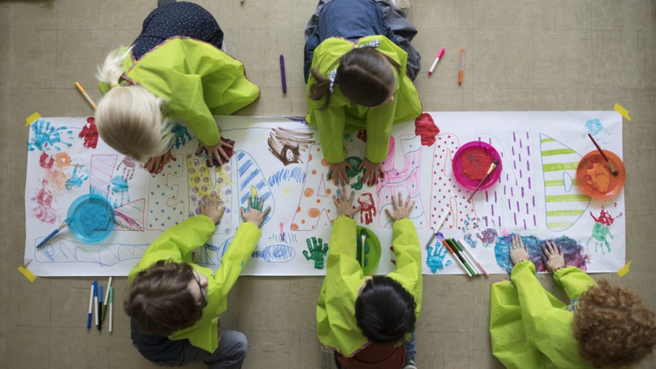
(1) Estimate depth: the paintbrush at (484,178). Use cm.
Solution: 142.5cm from the camera.
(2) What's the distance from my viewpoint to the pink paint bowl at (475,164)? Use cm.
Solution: 144.8cm.
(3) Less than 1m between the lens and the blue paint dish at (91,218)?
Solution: nope
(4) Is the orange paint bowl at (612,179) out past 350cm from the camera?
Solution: nope
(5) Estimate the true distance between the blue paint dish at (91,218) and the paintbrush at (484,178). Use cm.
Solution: The distance is about 115.2cm.
